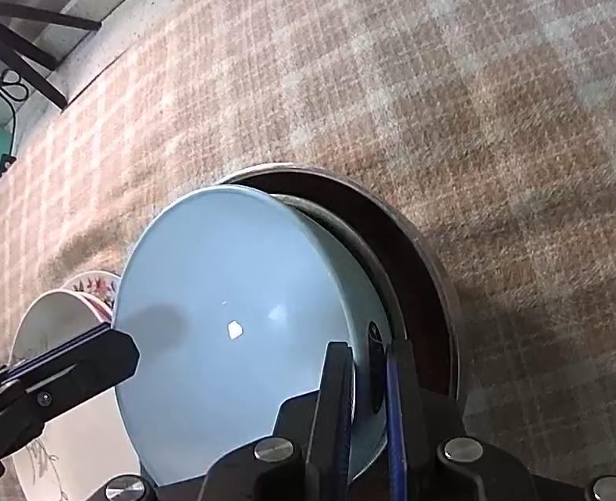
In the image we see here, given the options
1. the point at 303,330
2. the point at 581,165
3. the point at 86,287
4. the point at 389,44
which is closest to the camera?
the point at 303,330

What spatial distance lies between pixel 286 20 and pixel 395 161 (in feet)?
0.43

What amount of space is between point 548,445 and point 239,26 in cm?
31.4

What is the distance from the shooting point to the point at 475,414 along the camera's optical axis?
0.19 meters

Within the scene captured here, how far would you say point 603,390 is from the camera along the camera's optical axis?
16.5 cm

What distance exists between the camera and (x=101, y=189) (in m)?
0.36

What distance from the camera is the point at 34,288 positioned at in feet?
1.30

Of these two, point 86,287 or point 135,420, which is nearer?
point 135,420

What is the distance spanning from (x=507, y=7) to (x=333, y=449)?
0.736ft

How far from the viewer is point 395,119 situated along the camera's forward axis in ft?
0.76

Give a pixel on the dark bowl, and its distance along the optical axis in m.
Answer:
[411, 280], 0.145 m

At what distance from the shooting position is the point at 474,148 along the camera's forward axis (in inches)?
8.27

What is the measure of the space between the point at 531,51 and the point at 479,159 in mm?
61

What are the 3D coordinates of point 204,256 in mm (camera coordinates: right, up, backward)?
(-36, -2, -165)

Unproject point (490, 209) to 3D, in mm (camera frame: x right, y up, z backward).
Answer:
(80, 18, -201)

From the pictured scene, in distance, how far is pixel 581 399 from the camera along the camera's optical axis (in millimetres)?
169

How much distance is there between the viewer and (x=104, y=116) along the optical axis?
385 mm

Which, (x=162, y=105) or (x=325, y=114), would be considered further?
(x=162, y=105)

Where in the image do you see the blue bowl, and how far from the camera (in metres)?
[240, 336], 0.169 metres
